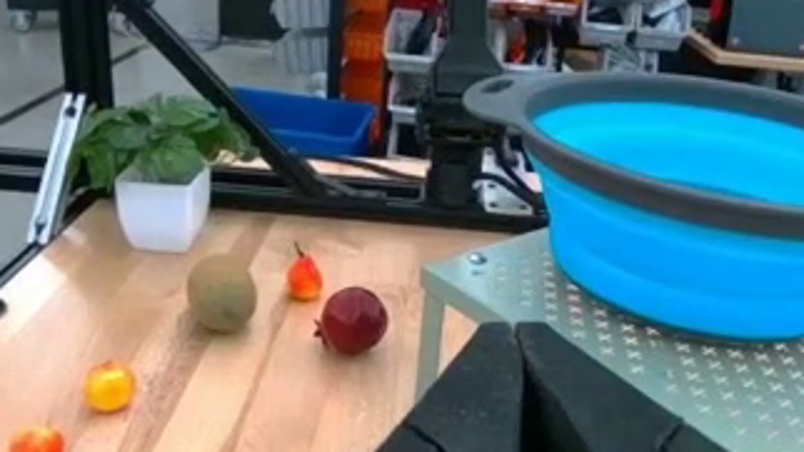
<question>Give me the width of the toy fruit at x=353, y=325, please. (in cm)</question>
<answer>4.7</answer>
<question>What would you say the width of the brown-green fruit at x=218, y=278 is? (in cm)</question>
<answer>5.0</answer>
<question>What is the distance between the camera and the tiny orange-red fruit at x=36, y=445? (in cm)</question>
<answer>44.4</answer>
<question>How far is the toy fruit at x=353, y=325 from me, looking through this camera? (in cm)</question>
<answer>57.9</answer>
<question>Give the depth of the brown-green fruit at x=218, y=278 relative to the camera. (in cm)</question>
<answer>59.8</answer>
